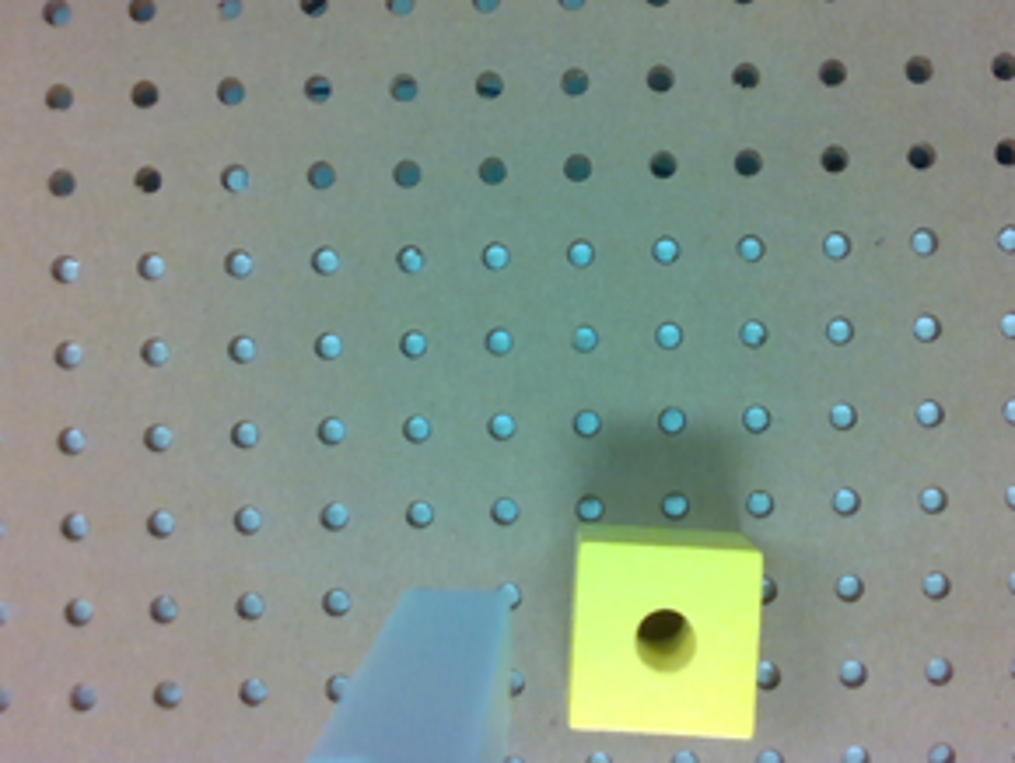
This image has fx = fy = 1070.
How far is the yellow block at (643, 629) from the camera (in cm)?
28.4
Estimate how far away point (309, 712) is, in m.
0.316
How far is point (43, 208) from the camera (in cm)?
31.6
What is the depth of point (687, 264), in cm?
31.4
